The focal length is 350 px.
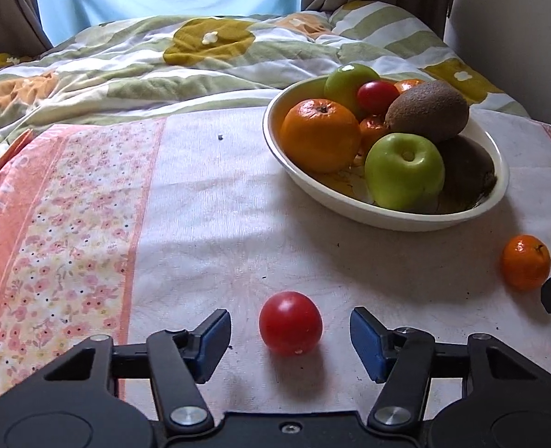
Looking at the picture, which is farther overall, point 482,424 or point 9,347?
point 9,347

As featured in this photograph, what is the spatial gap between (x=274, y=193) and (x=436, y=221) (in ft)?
0.378

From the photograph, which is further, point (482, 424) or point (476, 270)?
point (476, 270)

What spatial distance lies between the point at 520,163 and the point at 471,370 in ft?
1.021

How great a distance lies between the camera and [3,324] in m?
0.173

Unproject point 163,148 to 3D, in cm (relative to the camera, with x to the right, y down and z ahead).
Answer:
(-9.9, -6.7, 29.0)

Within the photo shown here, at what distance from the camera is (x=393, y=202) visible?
0.206 meters

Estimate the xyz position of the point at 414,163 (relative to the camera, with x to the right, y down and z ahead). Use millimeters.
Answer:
(84, -38, 196)

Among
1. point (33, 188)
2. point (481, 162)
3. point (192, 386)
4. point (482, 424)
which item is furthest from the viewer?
point (33, 188)

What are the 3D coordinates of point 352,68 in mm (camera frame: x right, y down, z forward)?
(65, -134, 271)

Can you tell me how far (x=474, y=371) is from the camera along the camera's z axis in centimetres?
7.1

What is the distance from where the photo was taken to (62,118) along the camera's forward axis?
68.0cm

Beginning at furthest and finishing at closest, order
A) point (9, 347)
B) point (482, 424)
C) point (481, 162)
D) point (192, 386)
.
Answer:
point (481, 162) > point (9, 347) > point (192, 386) > point (482, 424)

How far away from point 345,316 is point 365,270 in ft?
0.115

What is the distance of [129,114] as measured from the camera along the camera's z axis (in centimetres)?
68.7

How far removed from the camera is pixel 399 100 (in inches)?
8.68

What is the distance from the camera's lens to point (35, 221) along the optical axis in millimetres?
234

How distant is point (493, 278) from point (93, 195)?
305 mm

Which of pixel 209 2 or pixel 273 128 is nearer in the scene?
pixel 273 128

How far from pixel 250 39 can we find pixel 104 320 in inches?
31.90

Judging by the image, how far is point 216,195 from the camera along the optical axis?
249 mm

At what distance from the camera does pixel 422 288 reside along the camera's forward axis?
0.641ft

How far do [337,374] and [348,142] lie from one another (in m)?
0.151
